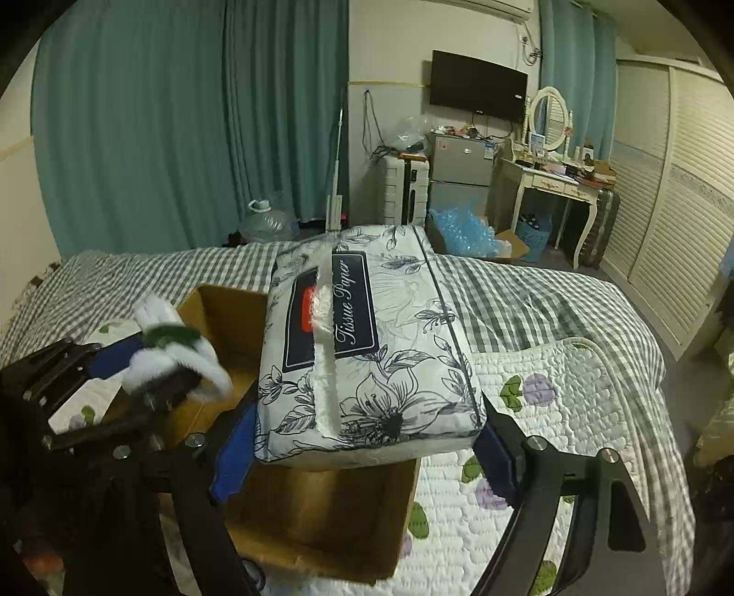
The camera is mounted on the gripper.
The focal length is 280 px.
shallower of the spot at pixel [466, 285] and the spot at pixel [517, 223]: spot at pixel [466, 285]
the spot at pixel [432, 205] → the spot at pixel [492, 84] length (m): 1.05
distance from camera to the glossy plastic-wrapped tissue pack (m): 0.09
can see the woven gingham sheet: yes
